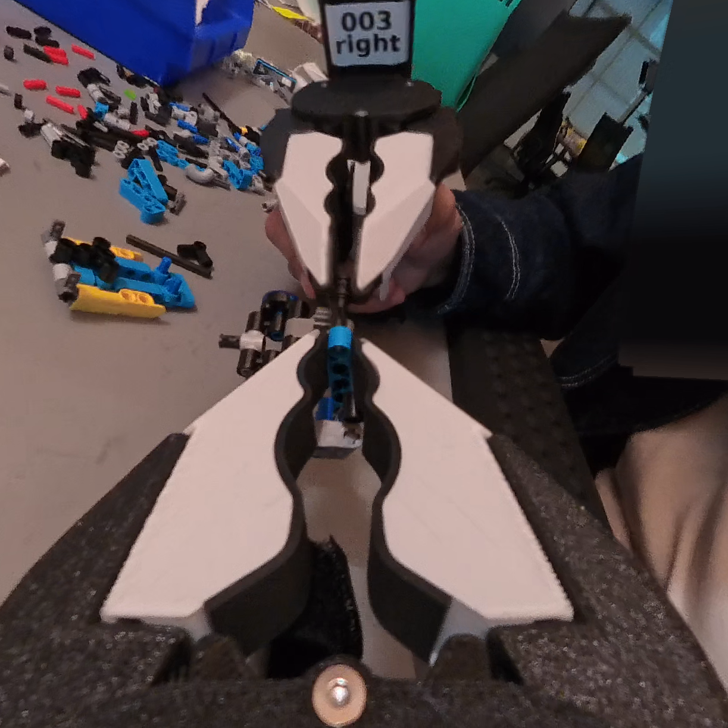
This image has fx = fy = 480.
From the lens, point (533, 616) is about 6.3 centimetres away.
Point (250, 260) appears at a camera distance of 31.3 centimetres.
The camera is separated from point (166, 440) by 9.1 centimetres.
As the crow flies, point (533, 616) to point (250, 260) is 28.6 centimetres.
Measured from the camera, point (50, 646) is 5.6 centimetres away.
